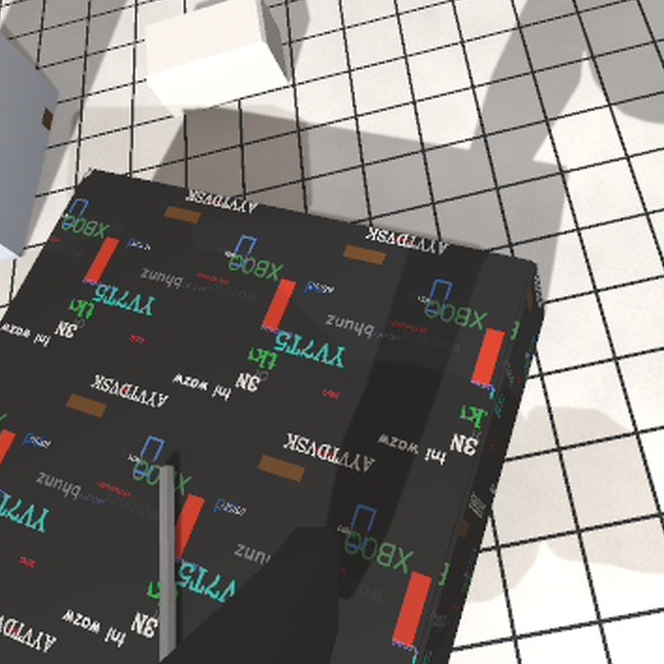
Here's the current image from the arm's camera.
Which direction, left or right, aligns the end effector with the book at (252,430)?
Left.
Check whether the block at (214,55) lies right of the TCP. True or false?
False.
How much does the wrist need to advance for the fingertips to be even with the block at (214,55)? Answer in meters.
0.096 m.
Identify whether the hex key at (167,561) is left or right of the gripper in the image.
Left.
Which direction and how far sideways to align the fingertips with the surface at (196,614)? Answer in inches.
Left 2.5 in.
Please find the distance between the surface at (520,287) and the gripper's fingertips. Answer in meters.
0.061 m.
